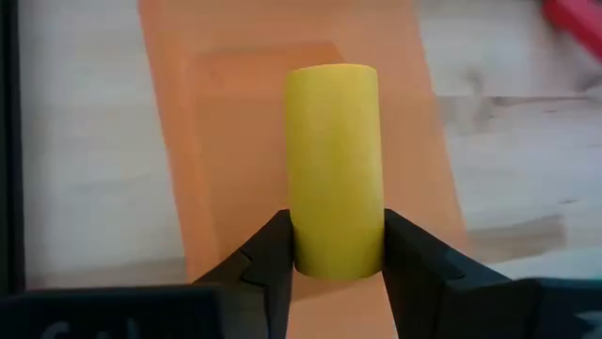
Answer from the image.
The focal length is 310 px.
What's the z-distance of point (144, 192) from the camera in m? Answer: ~0.173 m
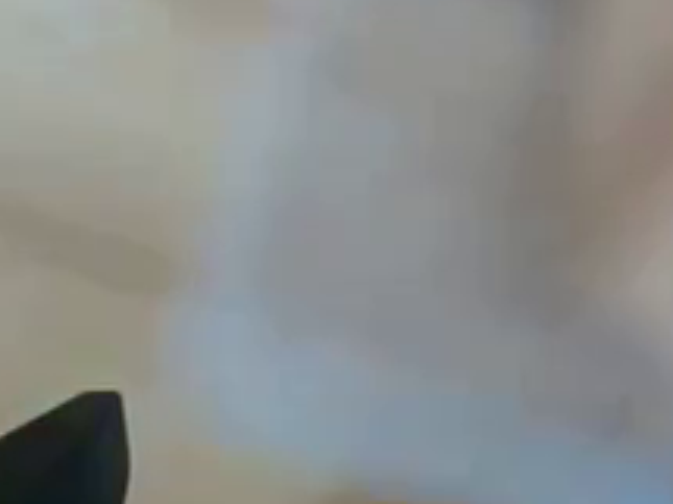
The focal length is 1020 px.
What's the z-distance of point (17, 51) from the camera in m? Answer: ~0.217 m
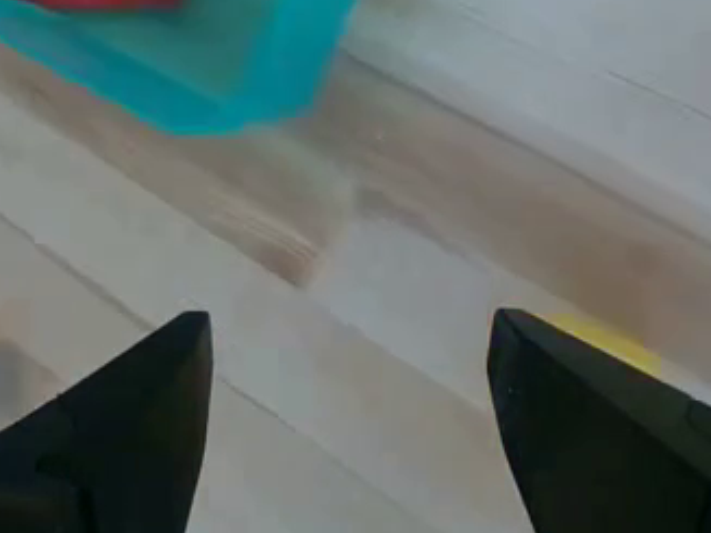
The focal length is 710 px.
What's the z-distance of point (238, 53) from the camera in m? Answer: ~0.243 m
